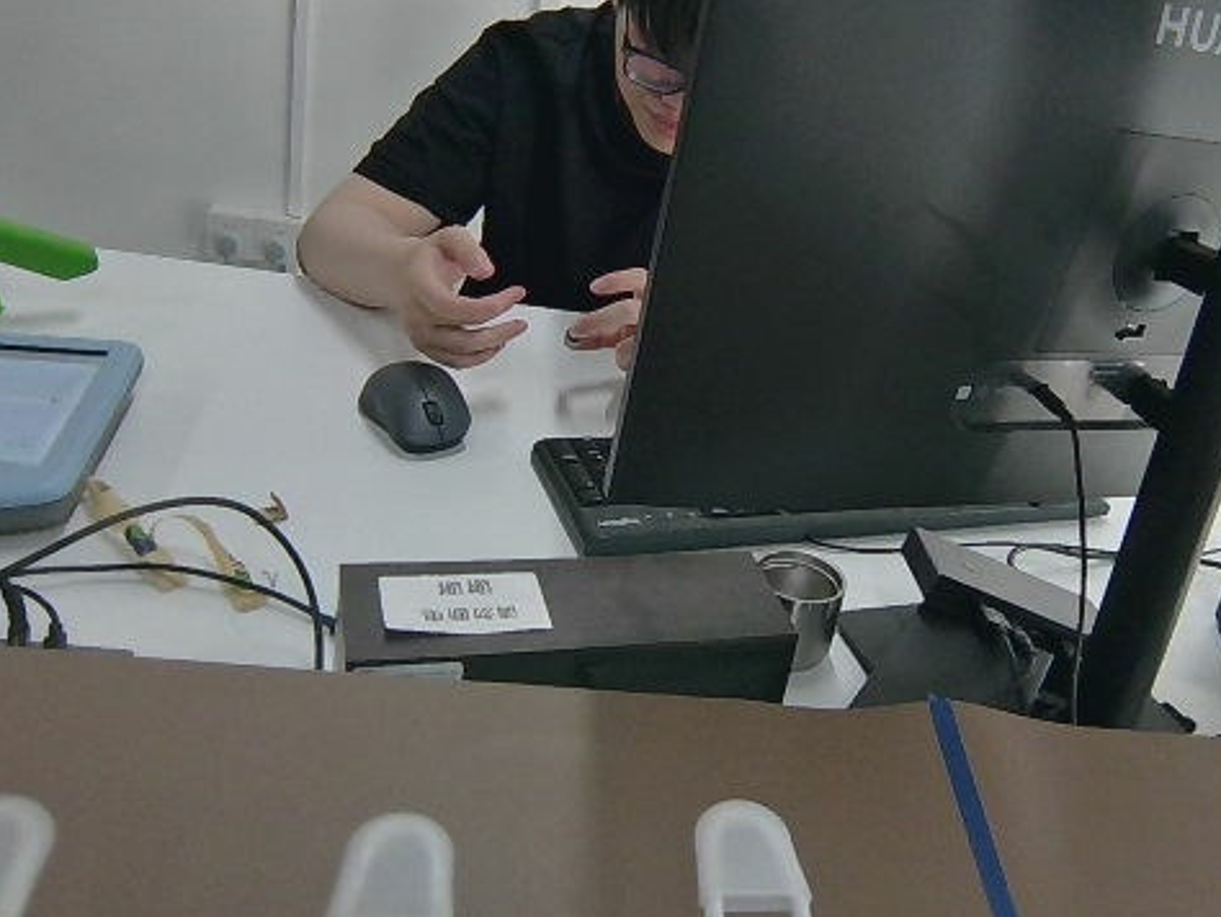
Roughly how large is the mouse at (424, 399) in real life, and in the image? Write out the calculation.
Physical span ~ 6.6 cm
Edge pixels: (388, 436), (450, 374)
Apparent span = sqrt((450 - 388)**2 + (436 - 374)**2) = 88 px
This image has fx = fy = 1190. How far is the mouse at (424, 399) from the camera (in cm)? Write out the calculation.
Depth = focal length * physical span / apparent span = 1190 * 6.6 / 88 = 89.2 cm
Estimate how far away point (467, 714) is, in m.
0.473
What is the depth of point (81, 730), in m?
0.428
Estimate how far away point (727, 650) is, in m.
0.615
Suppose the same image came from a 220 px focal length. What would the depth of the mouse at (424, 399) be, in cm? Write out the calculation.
Depth = focal length * physical span / apparent span = 220 * 6.6 / 88 = 16.5 cm
